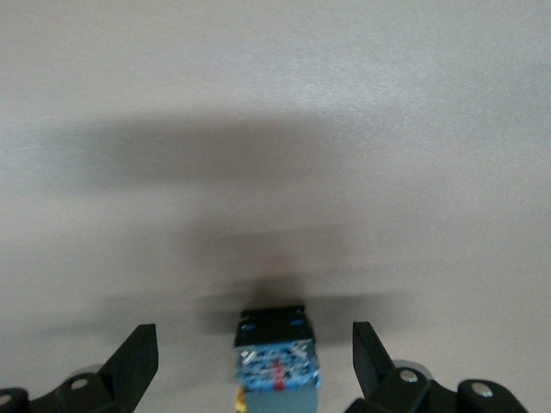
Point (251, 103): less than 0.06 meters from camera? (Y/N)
N
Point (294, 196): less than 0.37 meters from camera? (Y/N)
Y
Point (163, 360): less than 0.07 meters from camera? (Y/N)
N
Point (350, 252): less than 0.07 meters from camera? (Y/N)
N
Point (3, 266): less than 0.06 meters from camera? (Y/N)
N
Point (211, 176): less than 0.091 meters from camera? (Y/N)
N
